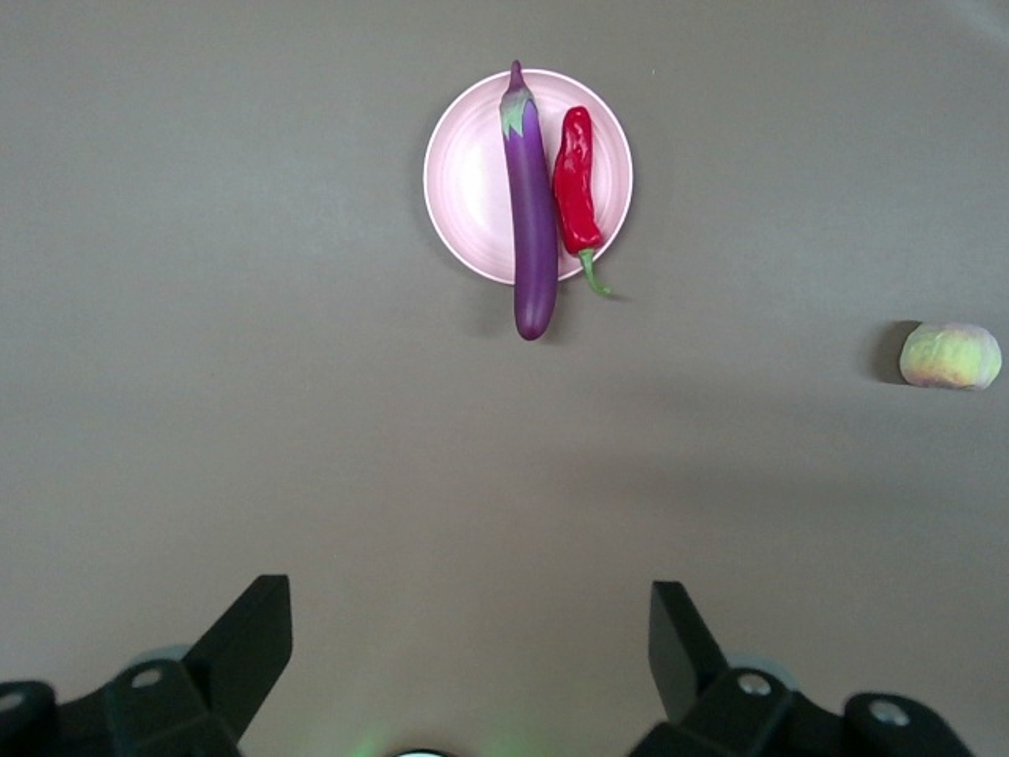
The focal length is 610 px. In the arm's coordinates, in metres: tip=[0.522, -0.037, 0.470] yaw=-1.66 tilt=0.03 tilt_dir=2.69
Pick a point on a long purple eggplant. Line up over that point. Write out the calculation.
Long purple eggplant: at (533, 221)
Spot straight below the gripper: (505, 391)
Offset right in the image ≈ 0.030 m
Offset up in the image ≈ 0.162 m
Image right, in the arm's axes = (cos(yaw), sin(yaw)) = (cos(-1.66), sin(-1.66)) = (-0.089, -0.996)
Image up, in the arm's axes = (-sin(yaw), cos(yaw)) = (0.996, -0.089)
Move = offset right × image right + offset up × image up = 0.030 × (-0.089, -0.996) + 0.162 × (0.996, -0.089) = (0.159, -0.044) m
New position = tip + move = (0.522, -0.037) + (0.159, -0.044) = (0.681, -0.081) m
Distance to move = √(0.159² + (-0.044)²) = 0.165 m
Lined up already (within 0.02 m)? 0.165 ≥ 0.02, so no
